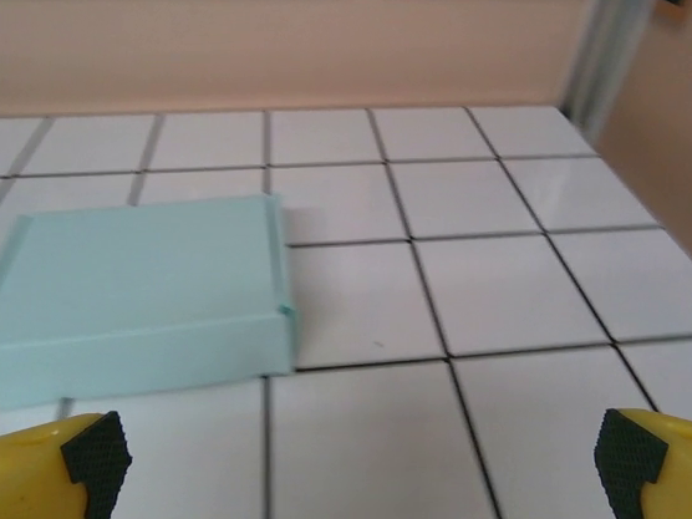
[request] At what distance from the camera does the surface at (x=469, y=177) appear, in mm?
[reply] In this image, the depth of the surface at (x=469, y=177) is roughly 405 mm.
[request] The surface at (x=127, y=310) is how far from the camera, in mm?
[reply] The surface at (x=127, y=310) appears at a camera distance of 236 mm.
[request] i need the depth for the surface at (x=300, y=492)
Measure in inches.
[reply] The camera is separated from the surface at (x=300, y=492) by 8.6 in.
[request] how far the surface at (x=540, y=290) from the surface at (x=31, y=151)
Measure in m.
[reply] Between the surface at (x=540, y=290) and the surface at (x=31, y=151), the distance is 0.417 m.
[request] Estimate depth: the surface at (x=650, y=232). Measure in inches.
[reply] The surface at (x=650, y=232) sits 14.2 in from the camera.
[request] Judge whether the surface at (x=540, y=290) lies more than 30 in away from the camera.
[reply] nope
